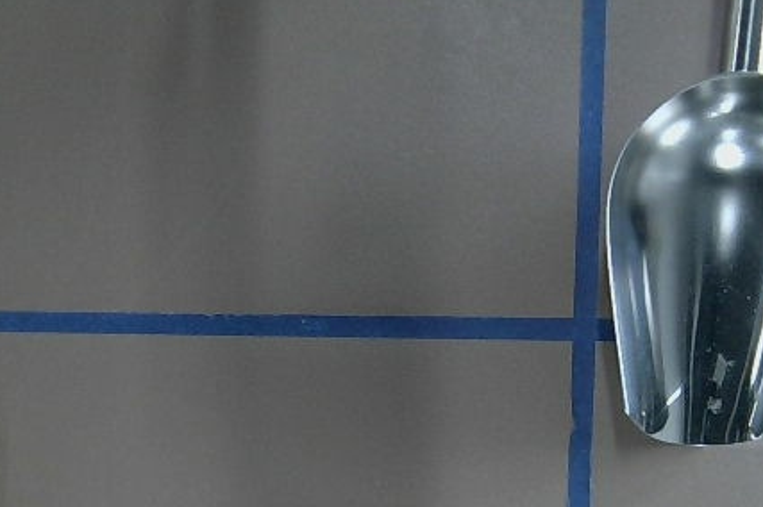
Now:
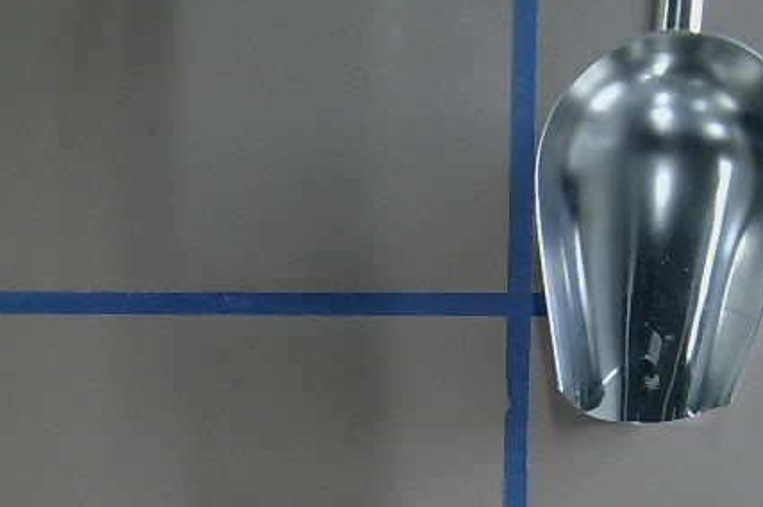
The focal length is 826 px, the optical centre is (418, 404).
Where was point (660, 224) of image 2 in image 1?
[723, 254]
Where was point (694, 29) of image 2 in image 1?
[762, 70]
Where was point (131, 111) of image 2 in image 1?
[215, 143]
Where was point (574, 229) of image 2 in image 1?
[642, 258]
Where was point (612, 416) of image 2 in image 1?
[675, 438]
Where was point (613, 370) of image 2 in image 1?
[677, 393]
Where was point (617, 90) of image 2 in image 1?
[685, 126]
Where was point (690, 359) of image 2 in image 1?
[753, 384]
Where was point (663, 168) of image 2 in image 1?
[728, 201]
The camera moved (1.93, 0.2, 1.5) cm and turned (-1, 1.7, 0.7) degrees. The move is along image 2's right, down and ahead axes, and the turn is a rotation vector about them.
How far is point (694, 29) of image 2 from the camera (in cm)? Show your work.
Same point in image 1: (762, 70)
Lens distortion: small
Corrected for the turn = (762, 70) rotated by (1, -1.7, -0.7) degrees = (732, 53)
Parallax in x = 732 - 694 = 38 px
Pixels from centre = 732 - 418 = 314 px
Depth = (focal length * move right - pixels from centre * move ahead) / parallax = (826 * 1.93 - 314 * 1.5) / 38 = (1594.18 - 471) / 38 = 1123.18 / 38 = 29.6 cm
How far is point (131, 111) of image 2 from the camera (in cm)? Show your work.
Same point in image 1: (215, 143)
Lens distortion: small
Corrected for the turn = (215, 143) rotated by (1, -1.7, -0.7) degrees = (184, 128)
Parallax in x = 184 - 131 = 53 px
Pixels from centre = 184 - 418 = -234 px
Depth = (focal length * move right - pixels from centre * move ahead) / parallax = (826 * 1.93 - (-234) * 1.5) / 53 = (1594.18 - (-351)) / 53 = 1945.18 / 53 = 36.7 cm
